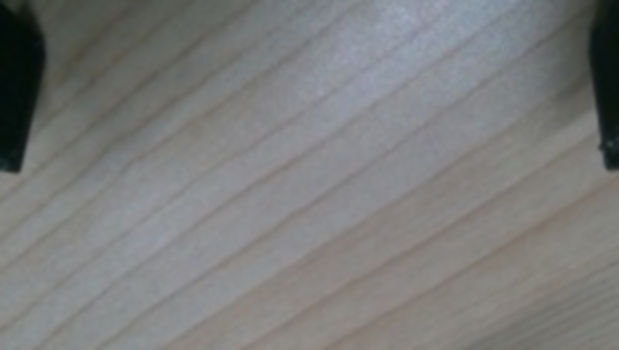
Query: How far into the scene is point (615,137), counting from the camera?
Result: 2.9 in
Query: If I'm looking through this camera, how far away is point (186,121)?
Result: 4.2 in
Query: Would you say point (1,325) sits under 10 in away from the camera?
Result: Yes
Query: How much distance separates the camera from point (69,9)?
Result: 4.0 in
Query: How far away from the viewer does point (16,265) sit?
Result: 4.9 in
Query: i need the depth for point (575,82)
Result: 3.8 in
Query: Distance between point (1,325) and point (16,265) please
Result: 0.7 in
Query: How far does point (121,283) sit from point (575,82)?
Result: 3.9 in
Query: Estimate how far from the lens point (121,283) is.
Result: 4.9 in
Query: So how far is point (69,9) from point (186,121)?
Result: 1.0 in
